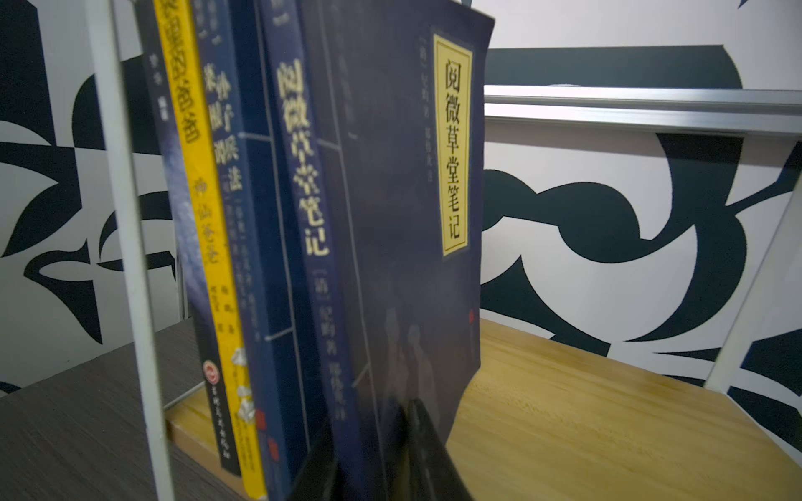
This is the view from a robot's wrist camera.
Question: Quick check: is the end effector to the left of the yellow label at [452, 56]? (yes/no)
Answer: yes

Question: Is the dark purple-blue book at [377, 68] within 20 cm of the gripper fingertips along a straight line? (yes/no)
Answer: yes

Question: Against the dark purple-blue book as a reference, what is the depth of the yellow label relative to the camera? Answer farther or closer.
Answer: farther

